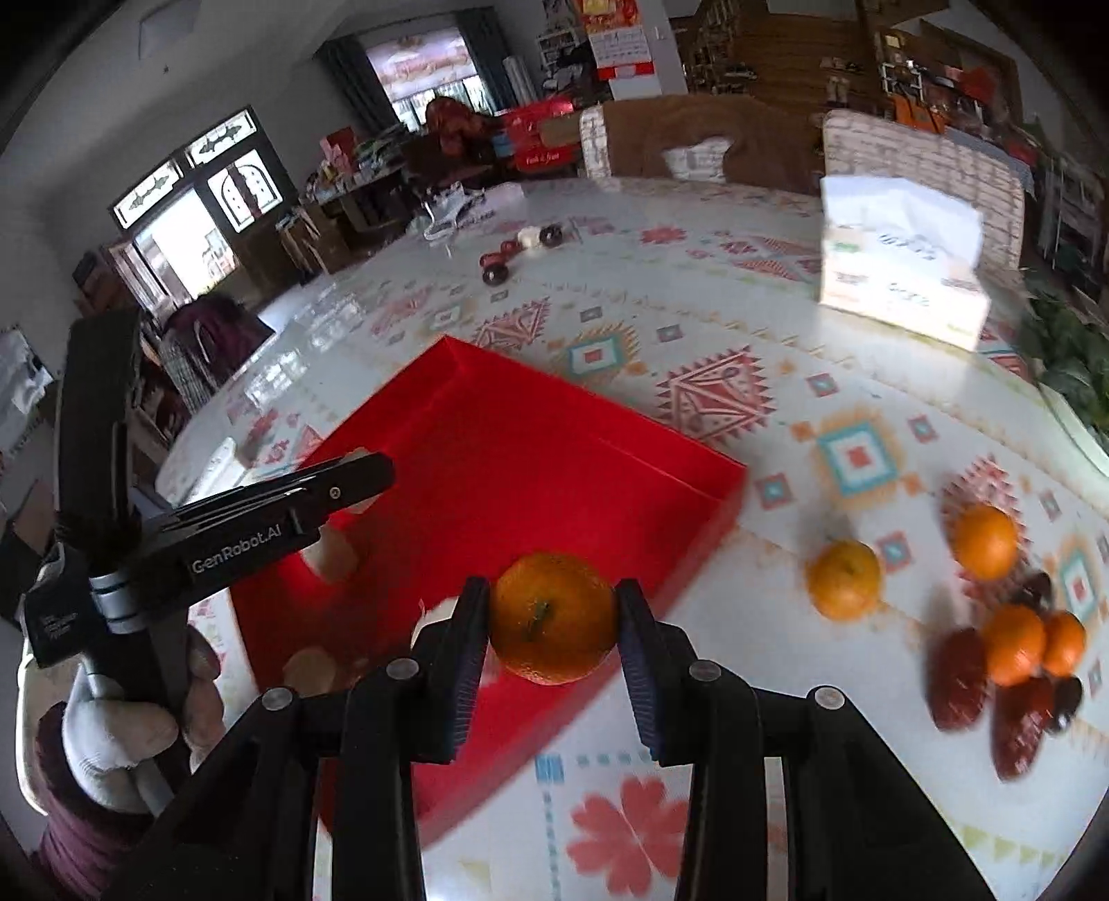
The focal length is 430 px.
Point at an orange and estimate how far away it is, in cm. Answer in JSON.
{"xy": [553, 617], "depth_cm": 10.0}
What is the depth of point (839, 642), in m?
0.136
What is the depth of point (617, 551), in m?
0.191
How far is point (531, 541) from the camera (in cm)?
20.7
